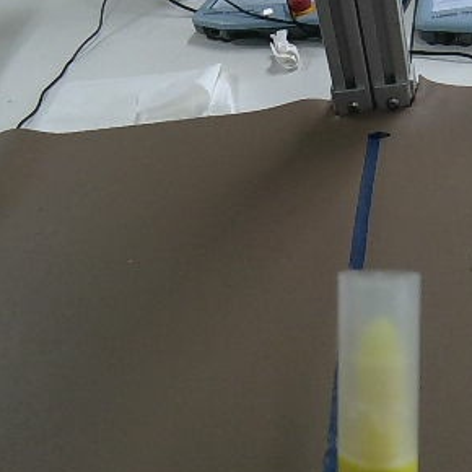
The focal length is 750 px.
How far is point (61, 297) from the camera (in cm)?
53.7
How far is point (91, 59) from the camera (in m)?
1.08
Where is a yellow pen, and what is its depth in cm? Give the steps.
Location: (380, 301)
Endpoints: (339, 453), (417, 453)
Apparent span = 417 - 339 = 78 px
Actual span: about 1.3 cm
Depth = focal length * actual span / apparent span = 750 * 1.3 / 78 = 12.5 cm
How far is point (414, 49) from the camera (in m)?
0.90
